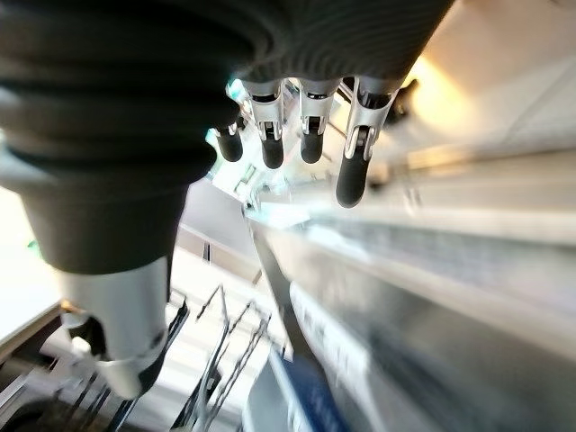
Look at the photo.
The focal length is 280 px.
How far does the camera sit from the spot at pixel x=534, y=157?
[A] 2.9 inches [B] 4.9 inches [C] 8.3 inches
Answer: B
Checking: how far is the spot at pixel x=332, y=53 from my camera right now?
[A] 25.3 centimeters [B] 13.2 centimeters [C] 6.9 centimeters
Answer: C
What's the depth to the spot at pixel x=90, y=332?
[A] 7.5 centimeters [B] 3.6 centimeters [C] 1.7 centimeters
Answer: A
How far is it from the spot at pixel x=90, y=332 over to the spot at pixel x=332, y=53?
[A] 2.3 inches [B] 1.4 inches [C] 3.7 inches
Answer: C
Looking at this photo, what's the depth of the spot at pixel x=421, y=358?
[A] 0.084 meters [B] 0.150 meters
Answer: B
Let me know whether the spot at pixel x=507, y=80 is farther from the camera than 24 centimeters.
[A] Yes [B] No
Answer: B
